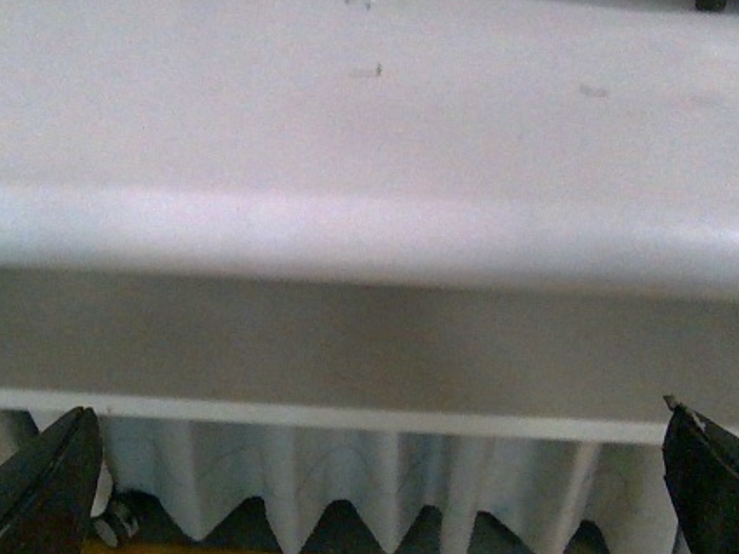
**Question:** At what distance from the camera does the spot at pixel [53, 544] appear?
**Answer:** roughly 8cm

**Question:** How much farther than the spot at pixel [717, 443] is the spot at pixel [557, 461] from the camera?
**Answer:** roughly 75cm

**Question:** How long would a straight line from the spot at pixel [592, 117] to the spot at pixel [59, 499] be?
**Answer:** roughly 28cm

